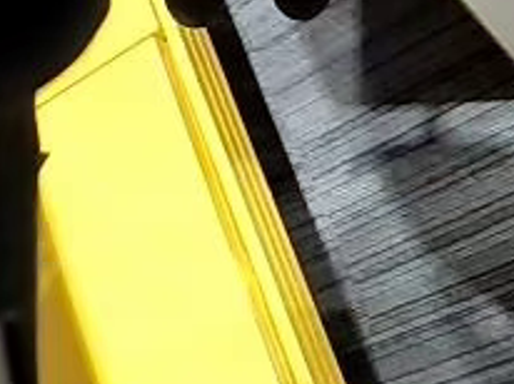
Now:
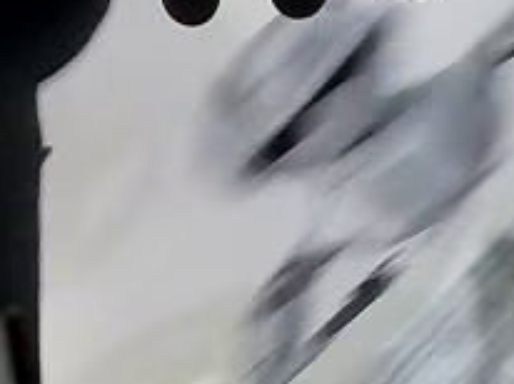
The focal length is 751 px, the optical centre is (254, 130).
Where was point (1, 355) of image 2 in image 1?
on the gripper
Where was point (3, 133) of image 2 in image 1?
on the gripper
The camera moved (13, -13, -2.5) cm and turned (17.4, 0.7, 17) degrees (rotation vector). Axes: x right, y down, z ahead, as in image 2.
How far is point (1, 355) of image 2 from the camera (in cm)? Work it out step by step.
Match in image 1: it moves with the camera, so can't triangulate
Estimated depth ≈ 6.5 cm
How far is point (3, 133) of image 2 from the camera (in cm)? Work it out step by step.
Match in image 1: it moves with the camera, so can't triangulate
Estimated depth ≈ 5.7 cm
